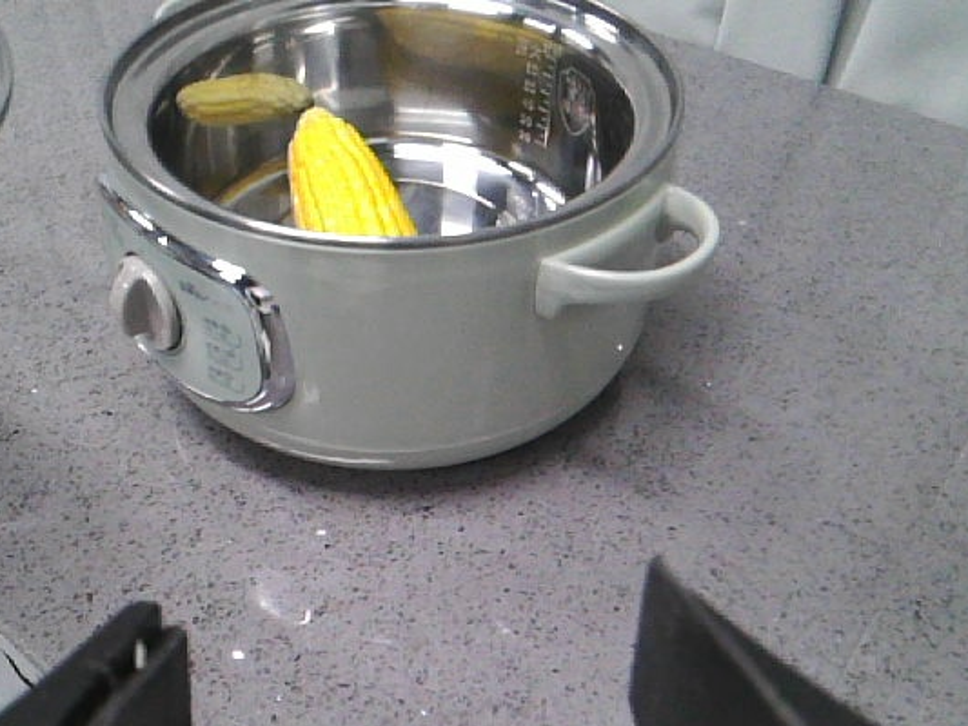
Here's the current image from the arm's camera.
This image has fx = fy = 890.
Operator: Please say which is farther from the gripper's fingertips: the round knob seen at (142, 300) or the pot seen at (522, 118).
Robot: The pot.
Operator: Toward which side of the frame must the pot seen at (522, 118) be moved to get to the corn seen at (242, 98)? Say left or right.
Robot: Left.
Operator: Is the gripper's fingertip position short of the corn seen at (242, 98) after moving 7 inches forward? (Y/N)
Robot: Y.
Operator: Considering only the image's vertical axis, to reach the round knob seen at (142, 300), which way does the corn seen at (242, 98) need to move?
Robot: Down.
